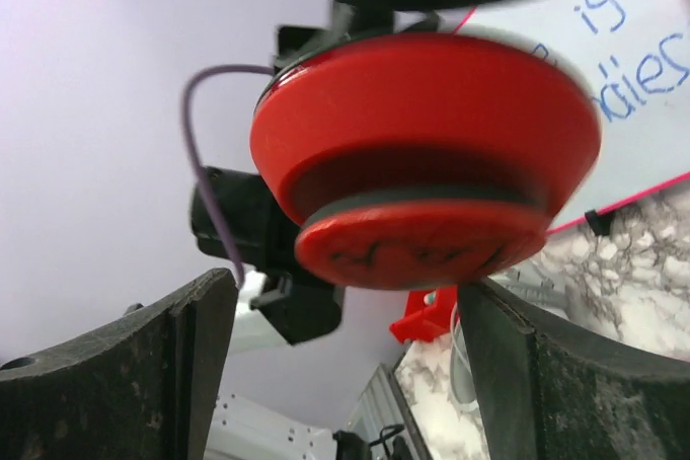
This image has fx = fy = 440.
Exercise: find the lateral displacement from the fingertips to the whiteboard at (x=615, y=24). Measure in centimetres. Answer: The side offset from the fingertips to the whiteboard at (x=615, y=24) works out to 25.8cm right.
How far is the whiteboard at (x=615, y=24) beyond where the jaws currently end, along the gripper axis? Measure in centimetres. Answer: The gripper's remaining advance to be level with the whiteboard at (x=615, y=24) is 34.3cm.
